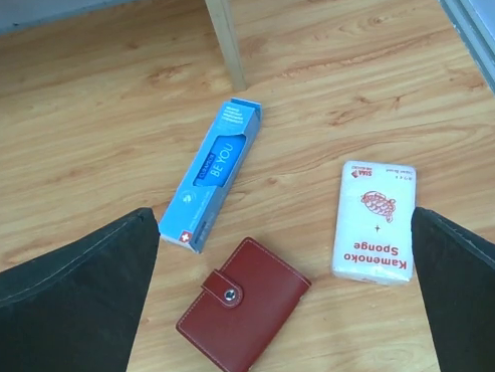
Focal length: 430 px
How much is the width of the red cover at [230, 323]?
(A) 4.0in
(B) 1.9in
(A)
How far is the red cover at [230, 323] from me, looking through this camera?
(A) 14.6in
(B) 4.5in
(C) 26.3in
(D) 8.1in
(A)
